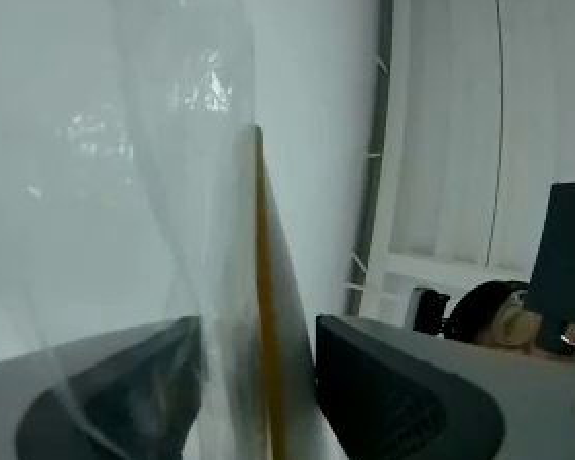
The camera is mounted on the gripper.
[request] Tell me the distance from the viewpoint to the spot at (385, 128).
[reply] From where the picture was taken, the spot at (385, 128) is about 1.601 metres away.
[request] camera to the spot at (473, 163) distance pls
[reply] From the lens, the spot at (473, 163) is about 1.459 metres away.
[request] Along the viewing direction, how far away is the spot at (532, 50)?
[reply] The camera is separated from the spot at (532, 50) by 1.221 metres.
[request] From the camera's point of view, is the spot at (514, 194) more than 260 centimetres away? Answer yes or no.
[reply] No.
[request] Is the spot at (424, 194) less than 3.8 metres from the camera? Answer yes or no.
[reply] Yes.
